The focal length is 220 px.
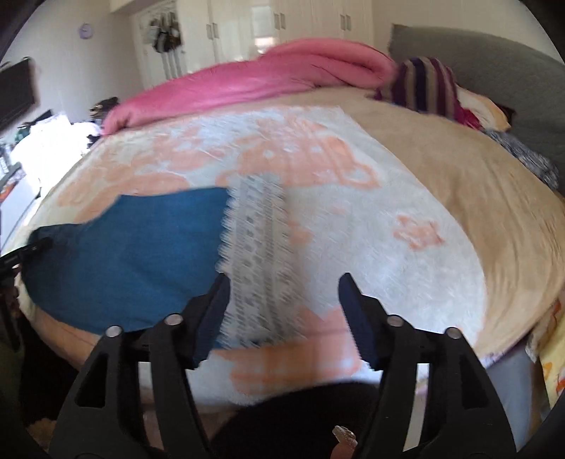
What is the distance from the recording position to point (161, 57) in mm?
2200

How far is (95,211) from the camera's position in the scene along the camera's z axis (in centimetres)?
32.0

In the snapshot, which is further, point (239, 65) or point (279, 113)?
point (239, 65)

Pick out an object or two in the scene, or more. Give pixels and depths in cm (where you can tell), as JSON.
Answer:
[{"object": "pants", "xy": [134, 254], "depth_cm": 22.1}, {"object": "lace hem", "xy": [257, 254]}]

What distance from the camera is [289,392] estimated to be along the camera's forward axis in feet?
0.470

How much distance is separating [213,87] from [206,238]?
0.819 m

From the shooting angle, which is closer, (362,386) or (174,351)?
(174,351)

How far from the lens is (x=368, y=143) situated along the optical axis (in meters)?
0.387

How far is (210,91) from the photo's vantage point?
29.55 inches

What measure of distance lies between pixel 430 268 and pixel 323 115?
0.502 meters

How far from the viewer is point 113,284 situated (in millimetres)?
191

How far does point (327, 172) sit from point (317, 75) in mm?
925

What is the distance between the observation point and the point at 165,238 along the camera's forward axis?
236 millimetres

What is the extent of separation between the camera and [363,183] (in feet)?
0.957

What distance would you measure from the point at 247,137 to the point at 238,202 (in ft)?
0.873

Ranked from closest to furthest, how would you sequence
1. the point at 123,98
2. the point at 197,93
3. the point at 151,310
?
the point at 151,310 < the point at 197,93 < the point at 123,98

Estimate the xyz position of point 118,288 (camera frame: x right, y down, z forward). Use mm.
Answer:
(-187, 72, 188)

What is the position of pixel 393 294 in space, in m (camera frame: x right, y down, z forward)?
(0.100, 0.062, 0.171)
